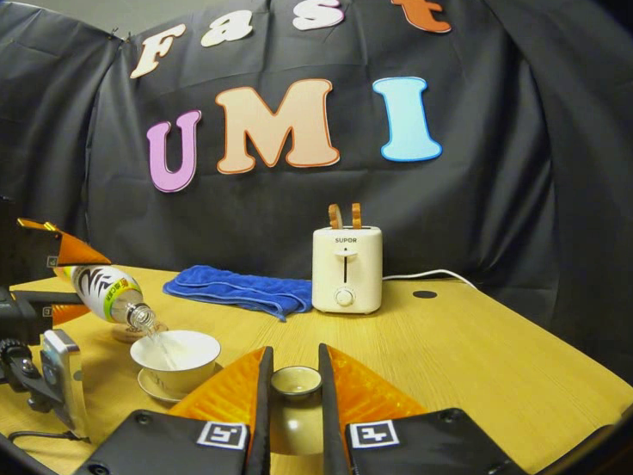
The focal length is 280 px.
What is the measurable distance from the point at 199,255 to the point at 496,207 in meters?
0.960

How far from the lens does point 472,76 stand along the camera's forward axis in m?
0.611

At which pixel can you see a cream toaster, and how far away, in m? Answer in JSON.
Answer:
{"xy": [347, 270], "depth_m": 0.483}

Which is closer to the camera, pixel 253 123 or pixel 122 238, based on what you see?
pixel 253 123

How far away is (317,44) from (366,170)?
24.18 inches

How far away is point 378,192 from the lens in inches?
30.01

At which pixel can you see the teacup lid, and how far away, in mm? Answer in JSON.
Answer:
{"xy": [296, 384], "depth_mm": 115}

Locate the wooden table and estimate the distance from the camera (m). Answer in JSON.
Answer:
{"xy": [478, 360], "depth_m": 0.278}

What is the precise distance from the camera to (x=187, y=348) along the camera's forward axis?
24.5cm

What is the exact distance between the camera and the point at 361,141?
0.769m

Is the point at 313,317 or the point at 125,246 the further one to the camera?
the point at 125,246

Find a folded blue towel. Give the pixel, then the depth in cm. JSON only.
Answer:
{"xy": [237, 292], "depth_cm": 55.4}

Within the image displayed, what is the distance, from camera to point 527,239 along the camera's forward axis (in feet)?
1.986

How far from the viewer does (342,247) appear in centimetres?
48.2

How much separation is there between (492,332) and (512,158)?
1.752 ft

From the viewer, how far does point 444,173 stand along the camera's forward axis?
668 millimetres

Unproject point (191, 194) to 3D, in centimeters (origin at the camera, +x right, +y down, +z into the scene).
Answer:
(-45.0, -17.7, 90.7)

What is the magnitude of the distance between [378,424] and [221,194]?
0.910m

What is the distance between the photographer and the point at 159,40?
3.269 feet

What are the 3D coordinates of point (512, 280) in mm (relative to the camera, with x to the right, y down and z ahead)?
(572, 144, 647)

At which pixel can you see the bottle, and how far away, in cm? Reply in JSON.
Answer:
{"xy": [108, 292], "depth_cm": 18.5}

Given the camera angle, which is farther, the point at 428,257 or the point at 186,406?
the point at 428,257

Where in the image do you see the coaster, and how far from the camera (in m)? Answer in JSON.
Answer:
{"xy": [123, 334], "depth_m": 0.327}
